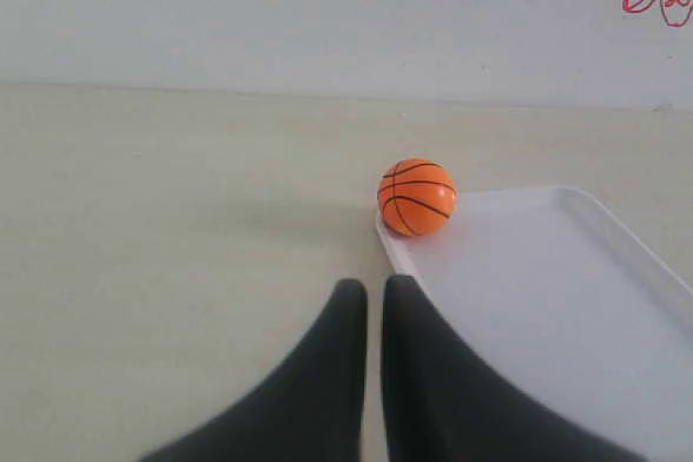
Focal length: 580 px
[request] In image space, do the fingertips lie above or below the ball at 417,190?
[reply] Below.
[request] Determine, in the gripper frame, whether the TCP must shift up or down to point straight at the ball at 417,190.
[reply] down
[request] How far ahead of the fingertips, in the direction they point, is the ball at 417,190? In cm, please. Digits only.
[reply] 29.1
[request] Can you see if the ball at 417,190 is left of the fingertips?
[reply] No.
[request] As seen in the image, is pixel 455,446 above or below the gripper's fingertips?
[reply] Below.
